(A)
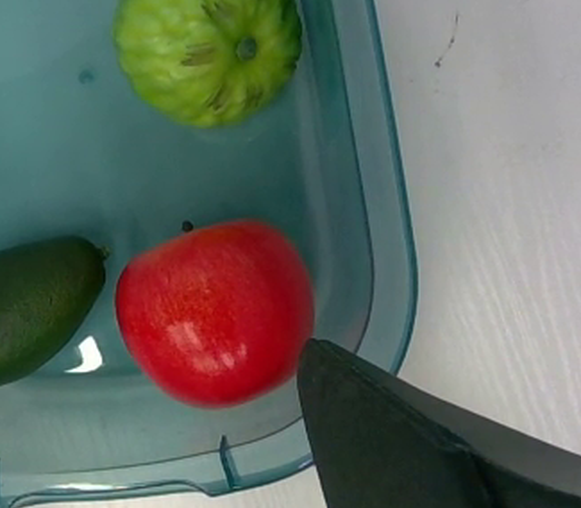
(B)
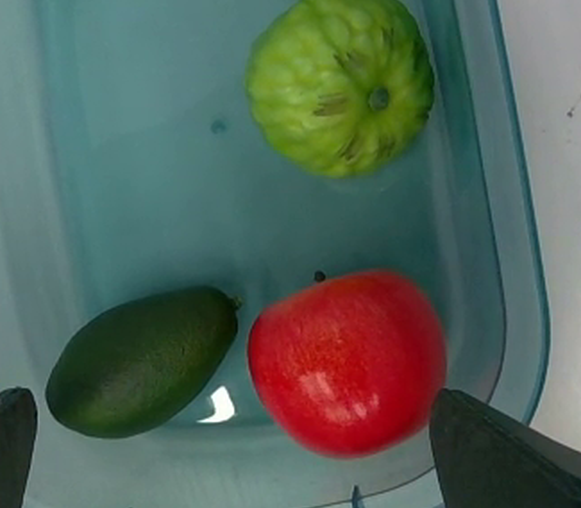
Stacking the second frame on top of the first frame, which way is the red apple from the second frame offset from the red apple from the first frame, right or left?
right

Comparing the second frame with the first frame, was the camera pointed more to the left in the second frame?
yes

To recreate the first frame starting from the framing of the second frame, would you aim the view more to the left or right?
right

